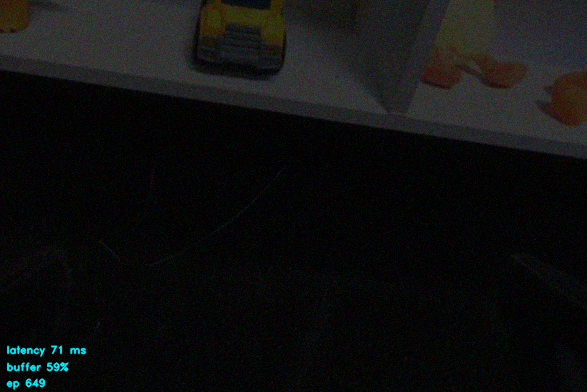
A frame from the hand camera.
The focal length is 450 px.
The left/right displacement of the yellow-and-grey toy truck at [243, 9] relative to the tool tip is 0.017 metres to the left.
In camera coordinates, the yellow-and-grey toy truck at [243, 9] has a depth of 0.309 metres.
